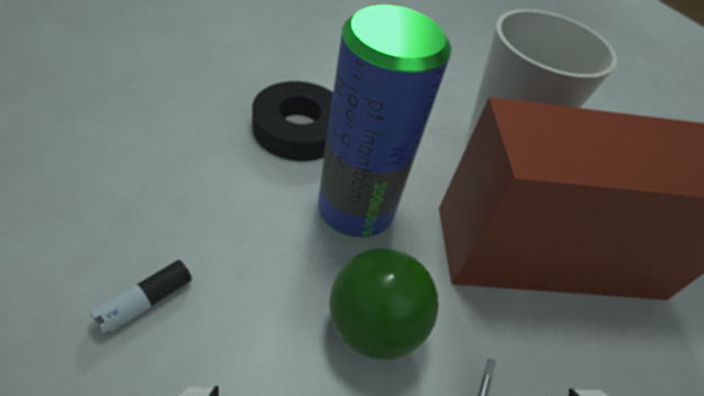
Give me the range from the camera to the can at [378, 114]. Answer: 8.8 inches
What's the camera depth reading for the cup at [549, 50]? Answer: 13.7 inches
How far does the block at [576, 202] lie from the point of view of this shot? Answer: 9.1 inches
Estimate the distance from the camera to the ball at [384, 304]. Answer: 8.5 inches
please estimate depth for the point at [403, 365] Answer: 9.9 inches
